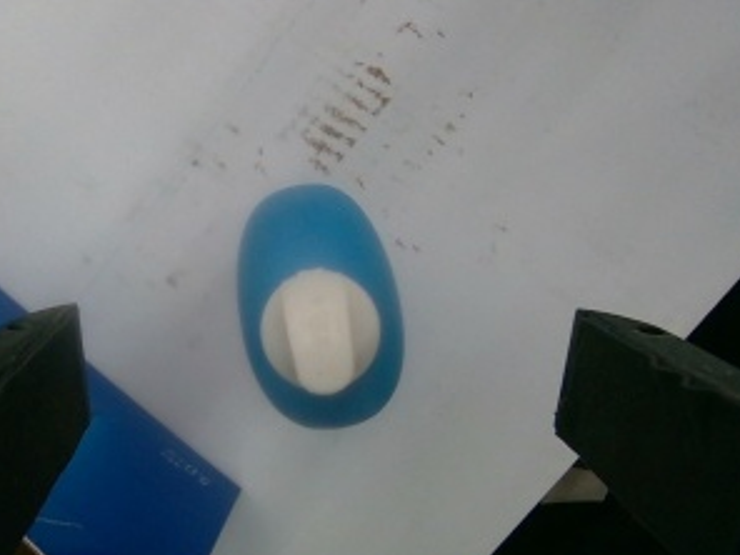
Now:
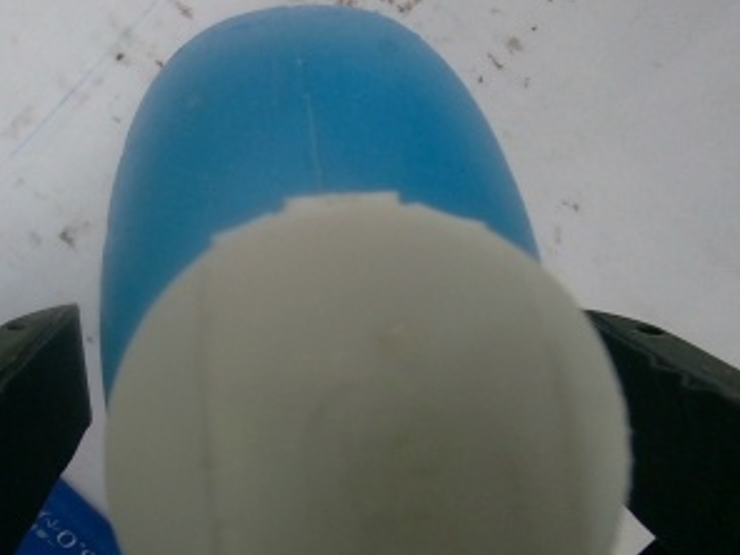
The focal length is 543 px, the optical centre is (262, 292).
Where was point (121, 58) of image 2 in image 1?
[196, 164]
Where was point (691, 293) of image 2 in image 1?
[589, 278]
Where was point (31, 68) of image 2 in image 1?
[139, 175]
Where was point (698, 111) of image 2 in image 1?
[579, 157]
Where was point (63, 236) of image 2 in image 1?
[168, 280]
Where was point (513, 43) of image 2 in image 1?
[449, 126]
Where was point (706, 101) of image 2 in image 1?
[583, 150]
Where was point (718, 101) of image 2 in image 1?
[591, 149]
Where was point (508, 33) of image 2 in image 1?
[445, 120]
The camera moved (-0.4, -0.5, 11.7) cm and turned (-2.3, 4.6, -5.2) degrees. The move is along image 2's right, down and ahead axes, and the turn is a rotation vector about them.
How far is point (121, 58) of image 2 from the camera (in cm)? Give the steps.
In image 1: (196, 164)
Lens distortion: small
With the camera's turn undone = (196, 164) rotated by (2.3, -4.6, 5.2) degrees = (164, 131)
Shift in y = 131 − 58 = 73 px
Pixels from centre = 131 − 292 = -161 px
Depth = (focal length × move down − pixels from centre × move ahead) / shift = (543 × (-0.5) − (-161) × 11.7) / 73 = (-271.5 − (-1883.7)) / 73 = 1612.2 / 73 = 22.1 cm
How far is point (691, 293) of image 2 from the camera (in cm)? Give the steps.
In image 1: (589, 278)
Lens distortion: small
With the camera's turn undone = (589, 278) rotated by (2.3, -4.6, 5.2) degrees = (533, 284)
Shift in x = 533 − 691 = -158 px
Pixels from centre = 533 − 262 = 271 px
Depth = (focal length × move right − pixels from centre × move ahead) / shift = (543 × (-0.4) − 271 × 11.7) / (-158) = (-217.2 − 3170.7) / (-158) = -3387.9 / (-158) = 21.4 cm
